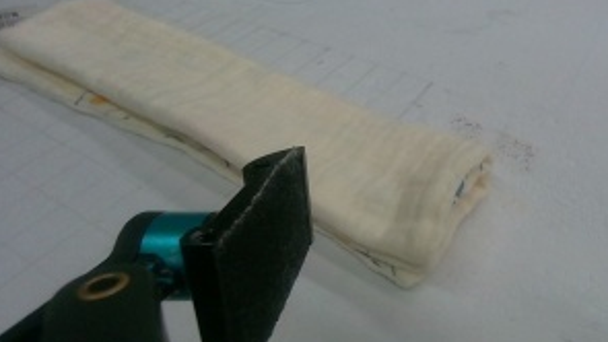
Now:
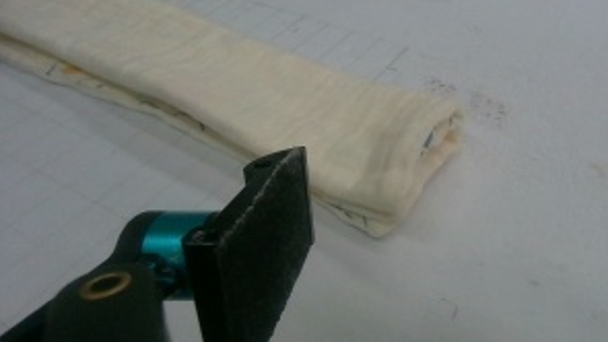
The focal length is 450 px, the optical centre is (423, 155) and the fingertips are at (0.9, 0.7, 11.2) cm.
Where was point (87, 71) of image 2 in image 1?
[115, 102]
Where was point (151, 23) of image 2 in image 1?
[178, 54]
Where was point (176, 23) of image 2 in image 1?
[203, 55]
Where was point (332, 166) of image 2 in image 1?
[361, 213]
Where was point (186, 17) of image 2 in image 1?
[213, 48]
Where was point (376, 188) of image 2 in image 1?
[407, 239]
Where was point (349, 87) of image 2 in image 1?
[376, 126]
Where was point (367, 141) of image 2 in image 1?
[396, 185]
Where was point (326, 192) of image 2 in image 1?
[354, 239]
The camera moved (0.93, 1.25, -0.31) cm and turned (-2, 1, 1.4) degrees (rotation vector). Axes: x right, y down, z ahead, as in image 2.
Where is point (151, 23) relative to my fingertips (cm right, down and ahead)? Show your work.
Same point in image 1: (178, 54)
Lens distortion: small
Without the rotation = (178, 54) rotated by (2, -1, -1.4) degrees = (163, 43)
Disparity in y = 43 - 23 = 20 px
Pixels from centre = 43 - 155 = -112 px
Depth = (focal length * move down - pixels from centre * move ahead) / disparity = (450 * 1.25 - (-112) * (-0.31)) / 20 = (562.5 - 34.72) / 20 = 527.78 / 20 = 26.4 cm
Right of the camera ~ -16.2 cm
Down from the camera ~ -7.8 cm
Offset = (right, down, depth) - fingertips = (-16.2, -7.8, 26.4) - (0.9, 0.7, 11.2) = (-17.1, -8.5, 15.2) cm
Is that point where the fingertips would close? no
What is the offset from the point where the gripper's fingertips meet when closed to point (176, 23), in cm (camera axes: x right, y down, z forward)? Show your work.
Same point in image 1: (203, 55)
Lens distortion: small
Without the rotation = (203, 55) rotated by (2, -1, -1.4) degrees = (189, 43)
Disparity in y = 43 - 23 = 20 px
Pixels from centre = 43 - 155 = -112 px
Depth = (focal length * move down - pixels from centre * move ahead) / disparity = (450 * 1.25 - (-112) * (-0.31)) / 20 = (562.5 - 34.72) / 20 = 527.78 / 20 = 26.4 cm
Right of the camera ~ -14.7 cm
Down from the camera ~ -7.8 cm
Offset = (right, down, depth) - fingertips = (-14.7, -7.8, 26.4) - (0.9, 0.7, 11.2) = (-15.6, -8.5, 15.2) cm
Is that point where the fingertips would close? no
